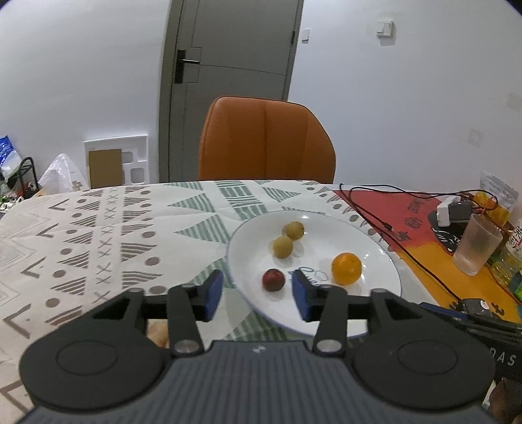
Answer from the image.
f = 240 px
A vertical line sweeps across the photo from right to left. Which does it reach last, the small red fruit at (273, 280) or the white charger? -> the small red fruit
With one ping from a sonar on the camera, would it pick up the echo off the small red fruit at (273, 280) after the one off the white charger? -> no
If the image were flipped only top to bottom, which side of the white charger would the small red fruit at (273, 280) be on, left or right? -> left
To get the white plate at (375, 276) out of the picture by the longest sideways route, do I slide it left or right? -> left
